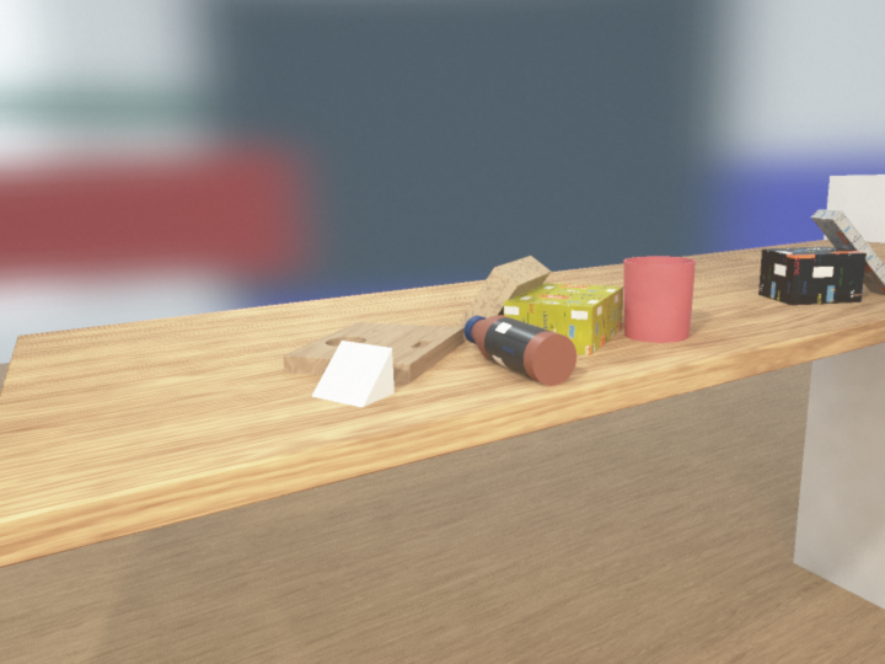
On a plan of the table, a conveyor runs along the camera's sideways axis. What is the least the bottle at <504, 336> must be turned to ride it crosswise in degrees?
25°

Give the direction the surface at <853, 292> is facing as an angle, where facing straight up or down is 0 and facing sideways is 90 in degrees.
90°

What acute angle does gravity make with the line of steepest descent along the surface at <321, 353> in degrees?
88°

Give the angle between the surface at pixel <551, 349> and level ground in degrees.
90°

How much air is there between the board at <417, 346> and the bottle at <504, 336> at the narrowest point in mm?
15 millimeters

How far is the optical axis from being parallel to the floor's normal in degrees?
77°

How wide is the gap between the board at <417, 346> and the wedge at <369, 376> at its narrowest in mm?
17 millimeters

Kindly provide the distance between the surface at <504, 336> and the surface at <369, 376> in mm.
135 millimeters

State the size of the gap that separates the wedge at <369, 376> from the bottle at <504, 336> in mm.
107 millimeters

